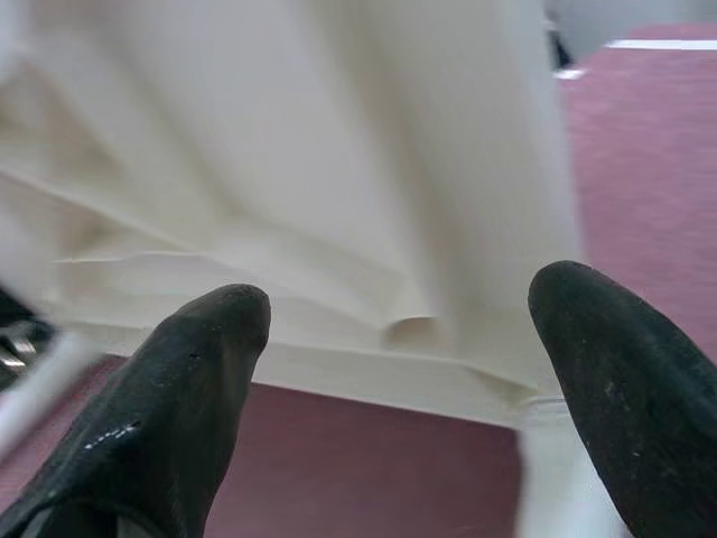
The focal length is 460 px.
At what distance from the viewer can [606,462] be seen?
7.4 centimetres

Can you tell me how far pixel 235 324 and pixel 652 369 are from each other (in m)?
0.07

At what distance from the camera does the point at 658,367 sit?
0.208 ft

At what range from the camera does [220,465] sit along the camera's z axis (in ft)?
0.25

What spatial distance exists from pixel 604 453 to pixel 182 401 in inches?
2.60

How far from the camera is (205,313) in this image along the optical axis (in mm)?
79

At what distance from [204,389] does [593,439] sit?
6.5cm

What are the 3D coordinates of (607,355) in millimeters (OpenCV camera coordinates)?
(39, 14, 72)

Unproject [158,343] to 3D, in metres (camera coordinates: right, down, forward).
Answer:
(-0.031, 0.011, 0.070)

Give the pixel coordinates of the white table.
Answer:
[556,476]

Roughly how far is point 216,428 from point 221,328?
0.02 meters

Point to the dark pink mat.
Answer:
[650, 147]

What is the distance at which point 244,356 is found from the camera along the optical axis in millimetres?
88

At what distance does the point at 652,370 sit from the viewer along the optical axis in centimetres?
6.4

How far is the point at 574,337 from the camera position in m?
0.08

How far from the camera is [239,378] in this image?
0.281ft
